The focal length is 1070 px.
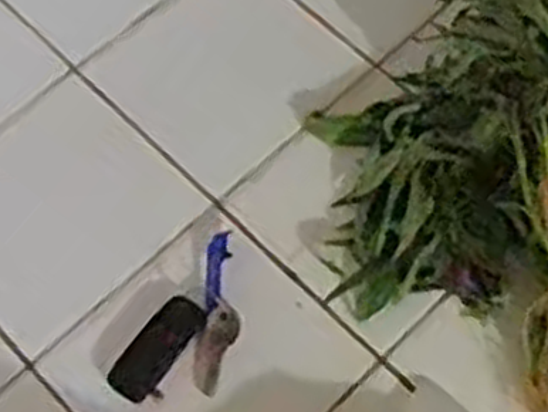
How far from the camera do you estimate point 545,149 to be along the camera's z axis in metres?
0.634

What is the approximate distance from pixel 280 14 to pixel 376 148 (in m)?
0.183

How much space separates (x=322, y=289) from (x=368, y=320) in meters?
0.035

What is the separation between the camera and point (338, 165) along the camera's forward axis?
72.8 cm

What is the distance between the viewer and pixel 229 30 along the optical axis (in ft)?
2.776

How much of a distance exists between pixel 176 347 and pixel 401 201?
6.69 inches

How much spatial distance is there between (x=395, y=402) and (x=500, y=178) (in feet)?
0.508

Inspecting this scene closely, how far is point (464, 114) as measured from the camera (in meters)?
0.691

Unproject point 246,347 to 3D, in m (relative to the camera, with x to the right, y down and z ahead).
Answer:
(-0.017, 0.088, 0.679)

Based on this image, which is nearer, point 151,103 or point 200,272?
point 200,272

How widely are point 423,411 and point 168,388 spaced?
6.22 inches

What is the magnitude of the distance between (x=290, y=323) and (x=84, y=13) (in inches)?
11.73

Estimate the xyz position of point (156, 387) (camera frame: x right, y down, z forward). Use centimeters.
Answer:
(-7.1, 11.1, 67.7)

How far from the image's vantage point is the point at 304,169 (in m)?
0.735

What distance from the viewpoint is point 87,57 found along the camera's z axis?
0.812 metres

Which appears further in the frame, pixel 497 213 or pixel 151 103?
pixel 151 103

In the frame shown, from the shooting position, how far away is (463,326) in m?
0.675

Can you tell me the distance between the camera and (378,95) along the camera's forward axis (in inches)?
29.92

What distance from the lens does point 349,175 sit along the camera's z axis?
0.723 m

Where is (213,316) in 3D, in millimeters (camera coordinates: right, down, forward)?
(-37, 68, 680)
